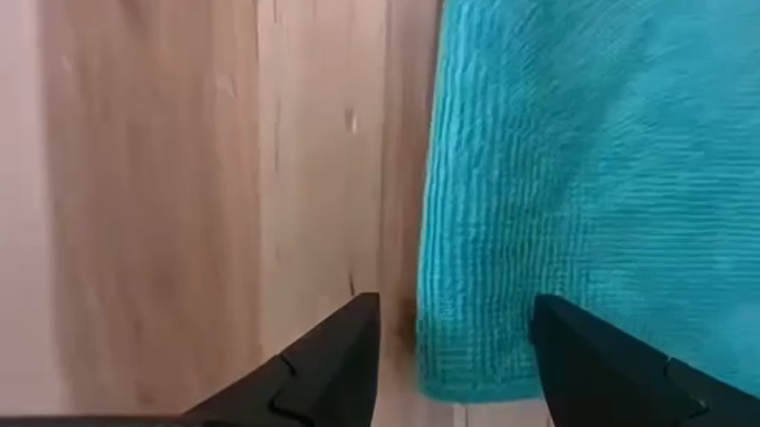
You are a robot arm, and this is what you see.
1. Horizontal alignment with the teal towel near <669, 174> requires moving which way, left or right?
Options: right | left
right
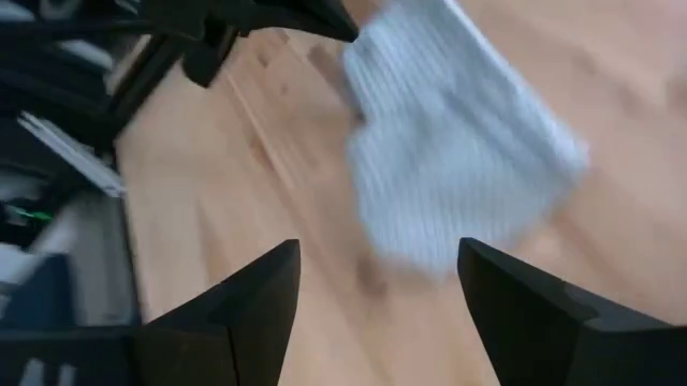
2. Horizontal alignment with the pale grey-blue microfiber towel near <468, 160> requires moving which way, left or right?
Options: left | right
right
